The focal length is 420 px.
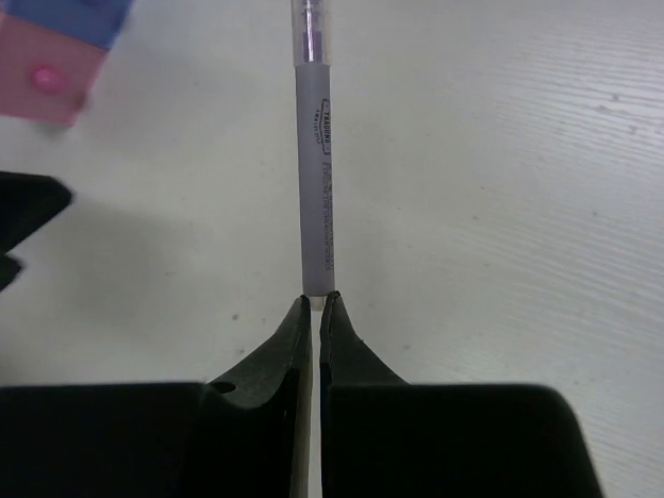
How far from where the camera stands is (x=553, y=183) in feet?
0.737

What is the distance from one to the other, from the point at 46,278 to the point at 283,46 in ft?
1.031

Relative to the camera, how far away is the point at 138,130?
334 millimetres

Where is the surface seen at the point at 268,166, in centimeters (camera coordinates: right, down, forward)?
(-4.4, -5.7, 29.1)

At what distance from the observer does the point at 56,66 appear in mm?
318

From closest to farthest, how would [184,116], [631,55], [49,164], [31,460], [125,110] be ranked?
1. [31,460]
2. [631,55]
3. [184,116]
4. [125,110]
5. [49,164]

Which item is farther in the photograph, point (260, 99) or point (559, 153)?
point (260, 99)

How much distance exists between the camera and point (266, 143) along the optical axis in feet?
0.952

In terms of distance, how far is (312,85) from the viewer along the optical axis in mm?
130

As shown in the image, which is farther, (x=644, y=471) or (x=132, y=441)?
(x=644, y=471)

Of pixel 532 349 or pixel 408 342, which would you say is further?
pixel 408 342

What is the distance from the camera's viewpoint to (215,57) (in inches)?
11.75

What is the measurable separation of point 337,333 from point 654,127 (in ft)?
0.670

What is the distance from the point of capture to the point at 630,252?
0.215 meters

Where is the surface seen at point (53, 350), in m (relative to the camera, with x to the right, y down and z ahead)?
(-0.271, 0.099, 0.406)

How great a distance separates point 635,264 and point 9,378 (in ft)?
1.837

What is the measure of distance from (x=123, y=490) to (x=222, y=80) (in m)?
0.309

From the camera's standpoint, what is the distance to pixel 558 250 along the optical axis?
228mm

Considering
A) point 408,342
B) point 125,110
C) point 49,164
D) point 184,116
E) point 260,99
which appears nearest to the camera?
point 408,342

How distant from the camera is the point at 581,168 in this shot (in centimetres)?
21.9

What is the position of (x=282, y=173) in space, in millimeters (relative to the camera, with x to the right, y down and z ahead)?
(-34, -51, 288)

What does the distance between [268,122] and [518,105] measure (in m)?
0.157

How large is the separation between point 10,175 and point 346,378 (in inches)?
7.39
